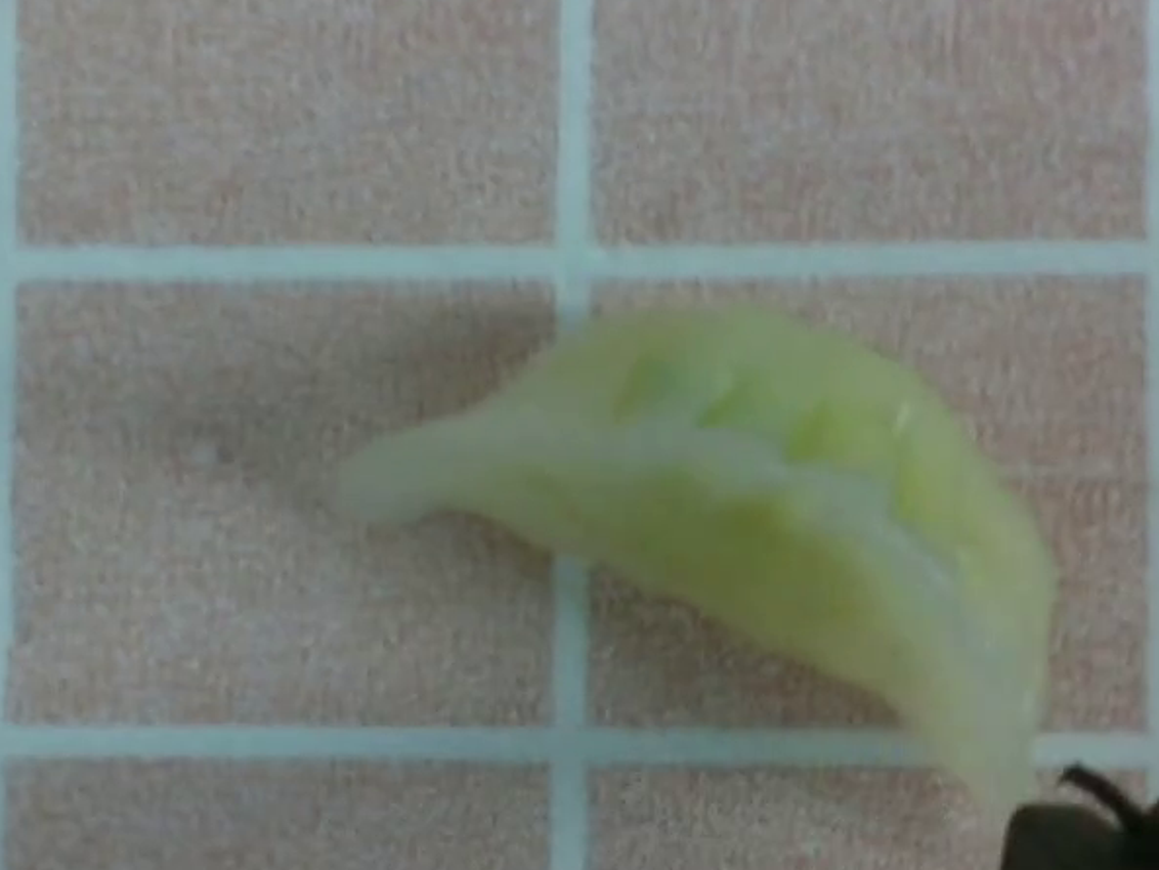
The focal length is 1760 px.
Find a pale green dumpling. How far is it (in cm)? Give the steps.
Location: (735, 497)
Edge pixels: (696, 609), (822, 331)
Size in pixels = sqrt((822 - 696)**2 + (609 - 331)**2) = 305 px
Physical size ~ 2.3 cm
Distance from the camera = focal length * physical size / size in pixels = 1760 * 2.3 / 305 = 13.3 cm
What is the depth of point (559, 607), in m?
0.147
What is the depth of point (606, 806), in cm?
14.7
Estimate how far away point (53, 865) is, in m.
0.148
